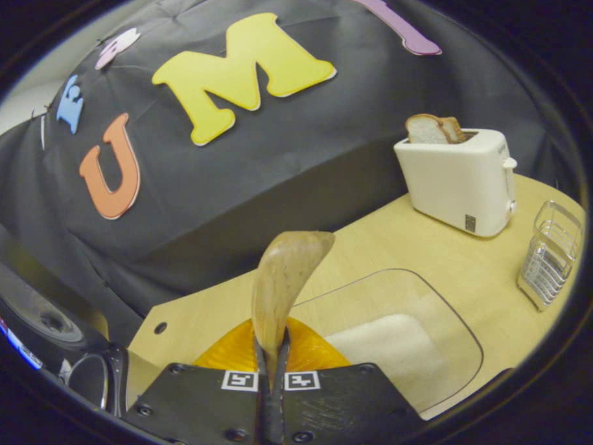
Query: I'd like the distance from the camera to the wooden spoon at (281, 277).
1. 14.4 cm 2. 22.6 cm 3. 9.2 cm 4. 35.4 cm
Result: 3.
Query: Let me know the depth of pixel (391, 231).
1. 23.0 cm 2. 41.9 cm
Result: 2.
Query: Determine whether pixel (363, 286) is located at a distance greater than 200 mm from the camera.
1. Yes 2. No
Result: 1.
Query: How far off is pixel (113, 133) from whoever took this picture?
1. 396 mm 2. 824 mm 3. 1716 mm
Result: 1.
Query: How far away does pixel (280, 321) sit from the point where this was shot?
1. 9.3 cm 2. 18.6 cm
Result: 1.
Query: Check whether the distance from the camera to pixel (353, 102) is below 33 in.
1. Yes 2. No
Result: 1.
